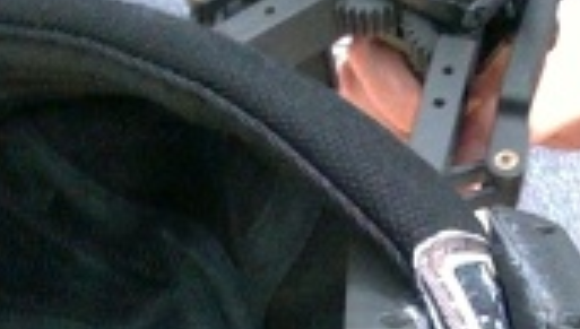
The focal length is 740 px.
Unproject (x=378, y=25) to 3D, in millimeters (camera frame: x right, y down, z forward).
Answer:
(27, -41, 219)

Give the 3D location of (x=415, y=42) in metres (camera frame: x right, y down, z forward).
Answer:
(0.037, -0.035, 0.215)

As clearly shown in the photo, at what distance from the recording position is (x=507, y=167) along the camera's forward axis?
180mm

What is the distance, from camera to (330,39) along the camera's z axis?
225 mm

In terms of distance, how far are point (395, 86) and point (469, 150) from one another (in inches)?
1.65

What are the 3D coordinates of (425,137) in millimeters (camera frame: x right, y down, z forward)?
(35, -7, 188)

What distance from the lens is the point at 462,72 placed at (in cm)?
19.5

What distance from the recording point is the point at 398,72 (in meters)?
0.23

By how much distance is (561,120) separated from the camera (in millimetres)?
273

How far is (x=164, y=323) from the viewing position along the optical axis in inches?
7.27

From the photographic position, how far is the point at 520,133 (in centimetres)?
18.2

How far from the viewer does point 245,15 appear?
0.22 metres

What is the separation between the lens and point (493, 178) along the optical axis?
182mm
